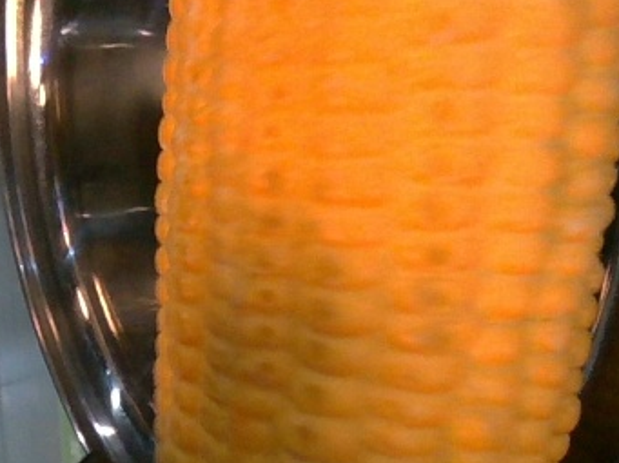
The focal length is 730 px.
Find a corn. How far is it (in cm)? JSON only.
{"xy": [378, 329], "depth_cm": 7.0}
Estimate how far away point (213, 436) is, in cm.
8.3
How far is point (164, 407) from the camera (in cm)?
9.2
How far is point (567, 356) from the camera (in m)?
0.075
